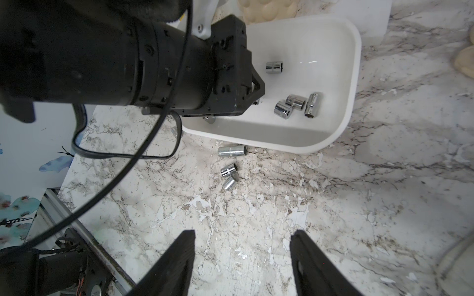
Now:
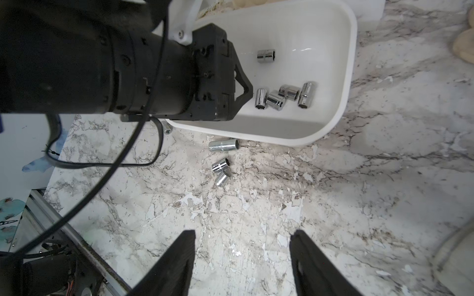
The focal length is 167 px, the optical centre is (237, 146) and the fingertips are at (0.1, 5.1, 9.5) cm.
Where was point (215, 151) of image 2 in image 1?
[224, 157]
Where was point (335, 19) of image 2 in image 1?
[340, 34]
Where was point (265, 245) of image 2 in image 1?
[271, 248]
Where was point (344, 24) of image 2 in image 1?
[349, 39]
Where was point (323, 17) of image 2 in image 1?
[329, 33]
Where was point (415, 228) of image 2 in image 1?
[419, 236]
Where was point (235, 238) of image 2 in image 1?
[241, 242]
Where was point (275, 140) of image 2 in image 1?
[282, 148]
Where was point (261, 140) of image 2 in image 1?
[268, 147]
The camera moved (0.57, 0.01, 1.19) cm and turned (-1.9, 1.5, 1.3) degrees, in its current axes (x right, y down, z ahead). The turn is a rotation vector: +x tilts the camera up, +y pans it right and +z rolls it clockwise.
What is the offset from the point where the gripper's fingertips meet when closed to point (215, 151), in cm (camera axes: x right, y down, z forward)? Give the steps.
In image 1: (224, 157)
Lens distortion: small
With the camera's turn undone = (224, 157) rotated by (1.9, -1.5, -1.3) degrees = (220, 152)
Parallax in x = 220 - 215 = 5 px, too small to triangulate
Depth ≈ 26.8 cm
Right of the camera = (x - centre x) × depth / focal length = (215 - 237) × 26.8 / 167 = -3.5 cm
Down from the camera = (y - centre y) × depth / focal length = (151 - 146) × 26.8 / 167 = 0.8 cm
From the fingertips = (right, down, depth) - fingertips = (-3.5, 0.8, 26.8) - (0.1, 5.1, 9.5) = (-3.6, -4.3, 17.3) cm
Would the fingertips close on that exact spot? no
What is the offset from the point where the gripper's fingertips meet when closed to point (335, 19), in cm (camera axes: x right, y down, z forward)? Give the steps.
In image 1: (340, 34)
Lens distortion: small
With the camera's turn undone = (340, 34) rotated by (1.9, -1.5, -1.3) degrees = (334, 25)
Parallax in y = 25 - 19 = 6 px, too small to triangulate
Depth ≈ 19.1 cm
Right of the camera ≈ 11.3 cm
Down from the camera ≈ -13.7 cm
From the fingertips = (right, down, depth) - fingertips = (11.3, -13.7, 19.1) - (0.1, 5.1, 9.5) = (11.2, -18.8, 9.6) cm
Would the fingertips close on that exact spot? no
